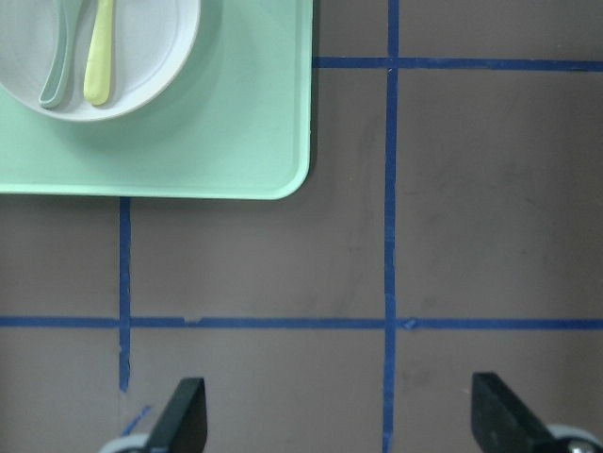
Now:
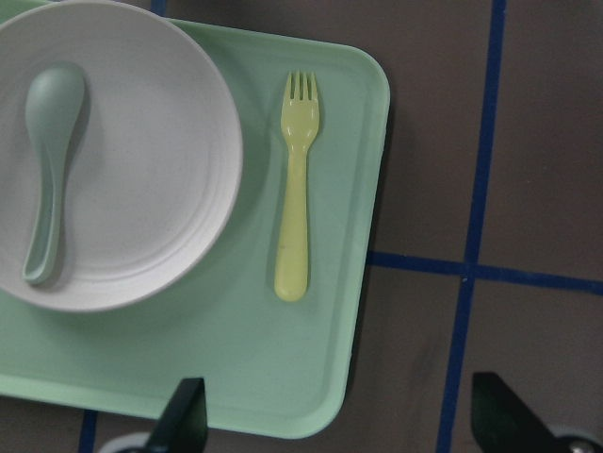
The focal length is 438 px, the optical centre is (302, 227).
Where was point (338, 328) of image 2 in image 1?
[299, 118]
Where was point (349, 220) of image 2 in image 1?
[296, 34]
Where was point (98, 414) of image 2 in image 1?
[127, 206]
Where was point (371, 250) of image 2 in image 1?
[317, 56]
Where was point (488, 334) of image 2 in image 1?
[413, 109]
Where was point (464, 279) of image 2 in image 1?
[390, 70]
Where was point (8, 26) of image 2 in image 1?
out of view
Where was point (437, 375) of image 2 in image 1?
[378, 144]
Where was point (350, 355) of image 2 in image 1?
[311, 137]
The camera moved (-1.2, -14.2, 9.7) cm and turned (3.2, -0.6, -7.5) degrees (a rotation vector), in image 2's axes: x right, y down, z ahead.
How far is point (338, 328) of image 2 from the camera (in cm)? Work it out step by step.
Match in image 1: (299, 118)
Lens distortion: small
With the camera's turn undone = (299, 118) rotated by (-3.2, 0.6, 7.5) degrees = (316, 144)
Disparity in y = 144 − 328 = -184 px
Pixels from centre = 144 − 227 = -83 px
Depth = (focal length × move down − pixels from centre × move ahead) ÷ disparity = (438 × (-14.2) − (-83) × 9.7) ÷ (-184) = (-6219.6 − (-805.1)) ÷ (-184) = -5414.5 ÷ (-184) = 29.4 cm
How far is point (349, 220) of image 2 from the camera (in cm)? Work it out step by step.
Match in image 1: (296, 34)
Lens distortion: small
With the camera's turn undone = (296, 34) rotated by (-3.2, 0.6, 7.5) degrees = (324, 64)
Disparity in y = 64 − 220 = -156 px
Pixels from centre = 64 − 227 = -163 px
Depth = (focal length × move down − pixels from centre × move ahead) ÷ disparity = (438 × (-14.2) − (-163) × 9.7) ÷ (-156) = (-6219.6 − (-1581.1)) ÷ (-156) = -4638.5 ÷ (-156) = 29.7 cm
